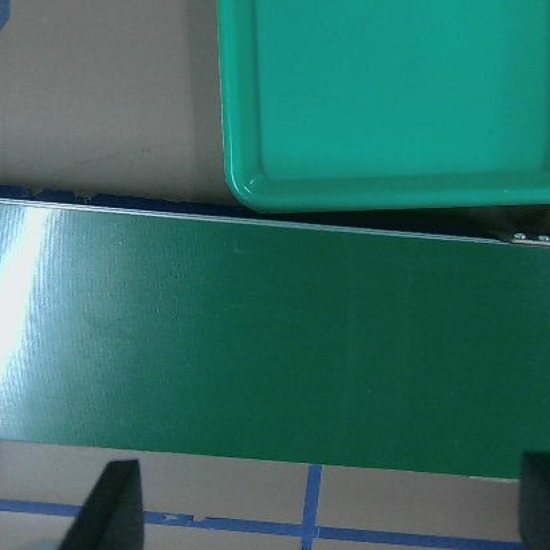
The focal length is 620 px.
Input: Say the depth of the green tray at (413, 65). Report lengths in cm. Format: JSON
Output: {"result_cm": 42.1}
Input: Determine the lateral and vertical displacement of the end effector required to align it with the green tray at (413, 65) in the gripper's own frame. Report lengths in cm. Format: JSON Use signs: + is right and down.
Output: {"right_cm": 7.7, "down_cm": -15.0}
